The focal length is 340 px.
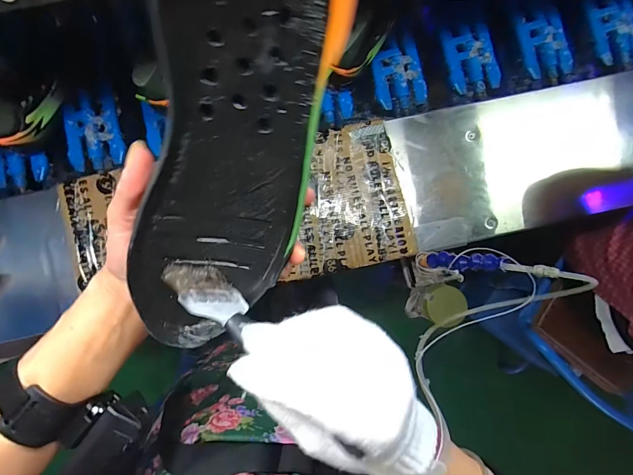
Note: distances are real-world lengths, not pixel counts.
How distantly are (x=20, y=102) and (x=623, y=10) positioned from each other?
1.07 metres

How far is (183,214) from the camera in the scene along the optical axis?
21.7cm

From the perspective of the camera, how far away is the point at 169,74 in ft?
0.54

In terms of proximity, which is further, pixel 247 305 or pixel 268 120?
pixel 247 305

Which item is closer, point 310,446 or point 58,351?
point 310,446

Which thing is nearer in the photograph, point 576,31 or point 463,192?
point 463,192

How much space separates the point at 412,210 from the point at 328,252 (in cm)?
16.7

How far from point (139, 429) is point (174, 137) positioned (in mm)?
222

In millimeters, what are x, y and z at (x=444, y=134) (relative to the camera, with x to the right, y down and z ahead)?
(225, -181, 606)

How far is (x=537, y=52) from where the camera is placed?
66.2 centimetres

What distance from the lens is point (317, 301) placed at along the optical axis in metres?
1.38

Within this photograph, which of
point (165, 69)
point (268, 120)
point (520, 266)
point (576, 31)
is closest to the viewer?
point (165, 69)

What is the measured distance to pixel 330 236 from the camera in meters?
0.59

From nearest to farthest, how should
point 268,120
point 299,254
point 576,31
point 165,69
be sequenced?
1. point 165,69
2. point 268,120
3. point 299,254
4. point 576,31

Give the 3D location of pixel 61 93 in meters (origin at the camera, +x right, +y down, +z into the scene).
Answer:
(-0.425, -0.239, 0.576)

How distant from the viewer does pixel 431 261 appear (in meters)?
0.57

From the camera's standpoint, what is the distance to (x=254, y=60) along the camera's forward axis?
17.6cm

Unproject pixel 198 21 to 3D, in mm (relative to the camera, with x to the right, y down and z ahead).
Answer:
(-54, -100, 160)

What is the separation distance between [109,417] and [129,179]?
0.18 meters

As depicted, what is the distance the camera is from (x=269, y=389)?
0.20 meters

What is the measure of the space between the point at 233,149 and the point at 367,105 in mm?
721

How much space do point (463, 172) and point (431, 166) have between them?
0.184 ft

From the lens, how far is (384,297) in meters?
1.29
